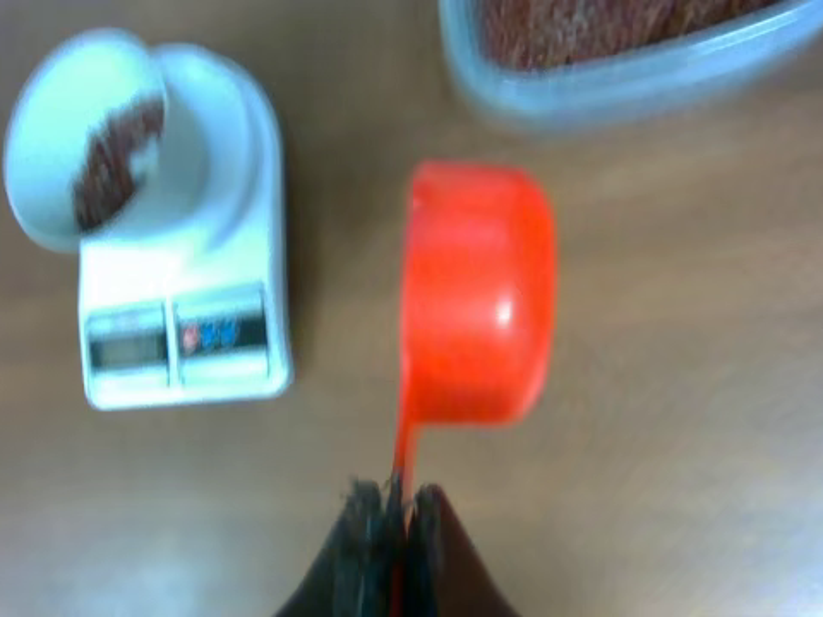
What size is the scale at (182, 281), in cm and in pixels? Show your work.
Physical size ~ 21.2 cm
Edge pixels: (133, 37), (162, 404)
Size in pixels = sqrt((162 - 133)**2 + (404 - 37)**2) = 368 px
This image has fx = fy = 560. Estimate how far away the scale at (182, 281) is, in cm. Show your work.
Depth = focal length * physical size / size in pixels = 560 * 21.2 / 368 = 32.3 cm
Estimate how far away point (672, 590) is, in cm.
25.0
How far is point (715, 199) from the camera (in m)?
0.266
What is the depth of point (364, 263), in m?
0.327
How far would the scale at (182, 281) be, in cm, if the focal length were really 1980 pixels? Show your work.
Depth = focal length * physical size / size in pixels = 1980 * 21.2 / 368 = 114.1 cm
